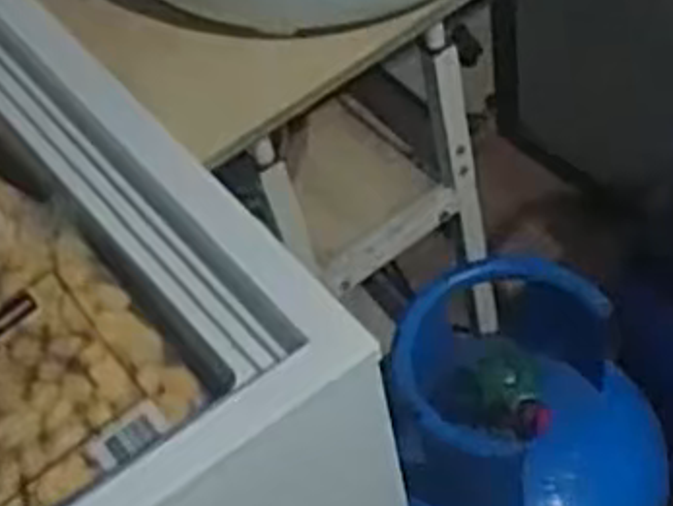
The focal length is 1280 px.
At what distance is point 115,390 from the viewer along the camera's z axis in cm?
90.6

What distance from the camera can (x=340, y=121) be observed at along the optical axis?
1.414m

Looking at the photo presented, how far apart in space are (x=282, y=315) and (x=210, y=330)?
84mm

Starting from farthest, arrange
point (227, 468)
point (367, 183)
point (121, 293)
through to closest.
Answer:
point (367, 183)
point (121, 293)
point (227, 468)

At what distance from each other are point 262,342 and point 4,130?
356 millimetres

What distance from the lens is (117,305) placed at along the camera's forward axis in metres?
0.955

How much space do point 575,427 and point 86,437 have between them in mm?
455

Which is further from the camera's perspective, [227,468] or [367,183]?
[367,183]

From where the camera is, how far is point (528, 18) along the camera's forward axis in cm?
160.2

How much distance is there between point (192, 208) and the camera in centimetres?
89.2

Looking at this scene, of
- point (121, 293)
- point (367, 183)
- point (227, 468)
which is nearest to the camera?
point (227, 468)

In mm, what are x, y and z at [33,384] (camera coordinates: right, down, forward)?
(-217, 96, 938)

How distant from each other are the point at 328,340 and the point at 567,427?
409 millimetres

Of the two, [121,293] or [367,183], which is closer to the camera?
[121,293]

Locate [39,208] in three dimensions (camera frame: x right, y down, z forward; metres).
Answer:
(-0.235, -0.034, 1.052)

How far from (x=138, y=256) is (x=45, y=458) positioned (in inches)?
6.28

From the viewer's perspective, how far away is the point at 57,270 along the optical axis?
38.01 inches

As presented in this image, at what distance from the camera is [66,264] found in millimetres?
973

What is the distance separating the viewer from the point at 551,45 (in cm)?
159.0

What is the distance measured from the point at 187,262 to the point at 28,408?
16.2 centimetres

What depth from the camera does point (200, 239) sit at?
35.01 inches

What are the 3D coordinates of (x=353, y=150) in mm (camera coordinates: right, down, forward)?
(19, -108, 1372)
